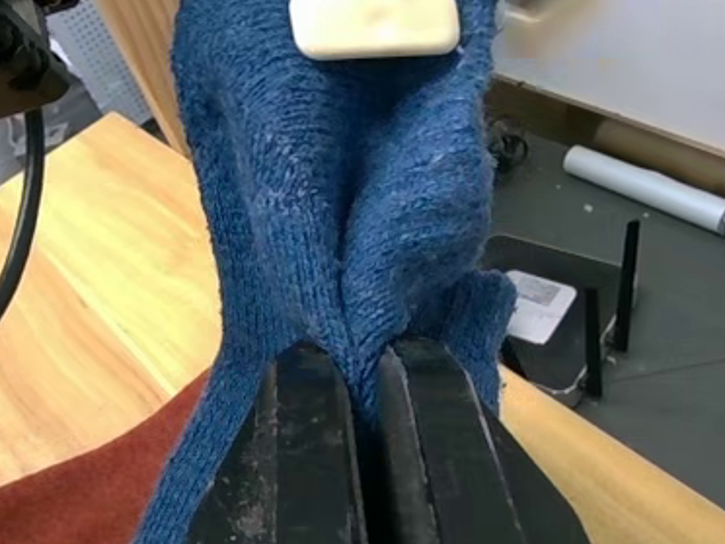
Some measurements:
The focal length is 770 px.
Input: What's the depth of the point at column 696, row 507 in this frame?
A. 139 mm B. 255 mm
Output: B
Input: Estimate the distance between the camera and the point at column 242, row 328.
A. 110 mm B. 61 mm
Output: A
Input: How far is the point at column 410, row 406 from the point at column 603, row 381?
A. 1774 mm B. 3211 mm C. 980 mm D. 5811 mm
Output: C
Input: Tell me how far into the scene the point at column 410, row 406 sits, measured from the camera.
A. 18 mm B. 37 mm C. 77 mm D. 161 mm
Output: C
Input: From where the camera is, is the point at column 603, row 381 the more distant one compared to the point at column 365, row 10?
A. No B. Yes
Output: B
